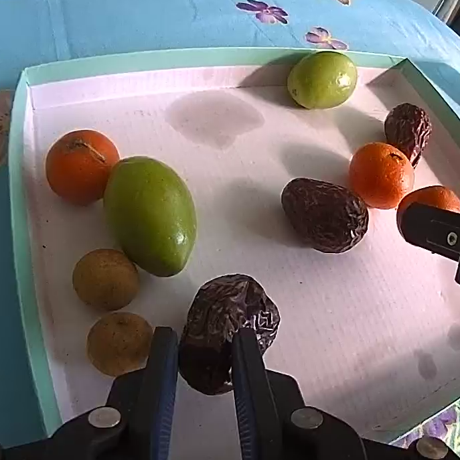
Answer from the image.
How wide must the gripper open to fit around the green fruit at pixel <149, 207>?
In reality, the green fruit at pixel <149, 207> is 35 millimeters wide.
How wide must the gripper open to fit around the dark brown wrinkled date at pixel <327, 216>?
In reality, the dark brown wrinkled date at pixel <327, 216> is 32 millimeters wide.
Between the wrinkled dark-brown date at pixel <227, 304> and the dark brown wrinkled date at pixel <327, 216>, what's closest to the camera?
Between the wrinkled dark-brown date at pixel <227, 304> and the dark brown wrinkled date at pixel <327, 216>, the one closer to the camera is the wrinkled dark-brown date.
Q: distance between the tray at pixel <384, 340> and the green fruit at pixel <149, 207>?
From the tray at pixel <384, 340> to the green fruit at pixel <149, 207> it is 130 millimeters.
